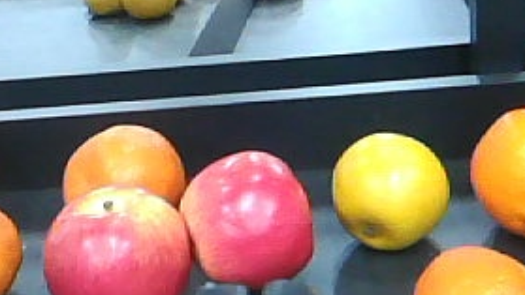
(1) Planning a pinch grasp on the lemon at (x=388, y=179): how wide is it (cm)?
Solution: 8.1 centimetres.
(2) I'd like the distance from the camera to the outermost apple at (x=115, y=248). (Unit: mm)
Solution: 584 millimetres.
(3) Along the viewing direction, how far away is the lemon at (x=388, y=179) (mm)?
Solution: 653 millimetres.
